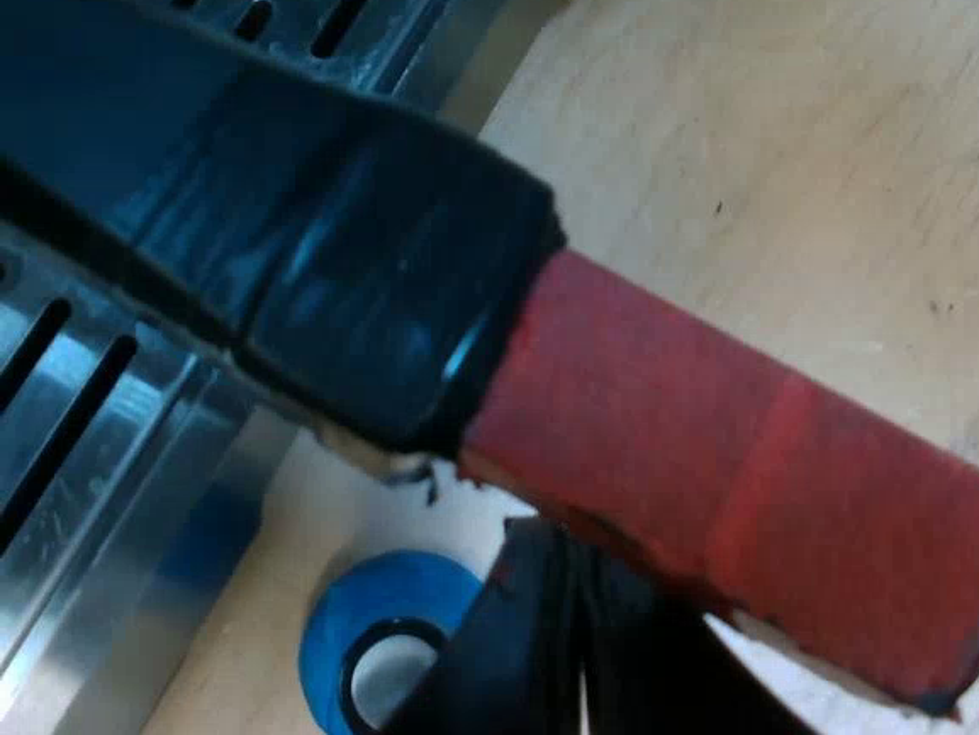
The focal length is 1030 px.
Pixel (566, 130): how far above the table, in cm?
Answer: ~0.0 centimeters
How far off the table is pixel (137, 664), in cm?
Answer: ~2.5 centimeters
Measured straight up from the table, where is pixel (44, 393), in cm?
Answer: ~5.6 centimeters
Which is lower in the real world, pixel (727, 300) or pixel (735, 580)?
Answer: pixel (727, 300)
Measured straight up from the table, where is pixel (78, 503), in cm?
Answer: ~5.5 centimeters
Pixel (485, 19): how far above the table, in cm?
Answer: ~4.0 centimeters
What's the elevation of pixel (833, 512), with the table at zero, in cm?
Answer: ~19.2 centimeters
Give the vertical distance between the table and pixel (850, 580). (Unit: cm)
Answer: ~19.2 centimeters
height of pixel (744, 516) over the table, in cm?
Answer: ~19.0 centimeters
